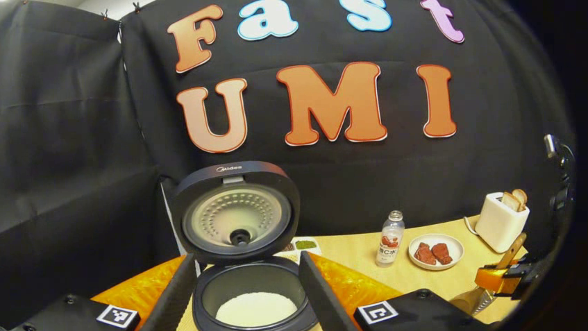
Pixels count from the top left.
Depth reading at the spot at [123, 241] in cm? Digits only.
63.3
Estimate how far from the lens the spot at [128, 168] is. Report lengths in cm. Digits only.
73.0
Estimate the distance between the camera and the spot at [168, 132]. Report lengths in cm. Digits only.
88.8
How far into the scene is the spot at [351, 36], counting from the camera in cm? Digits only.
63.1
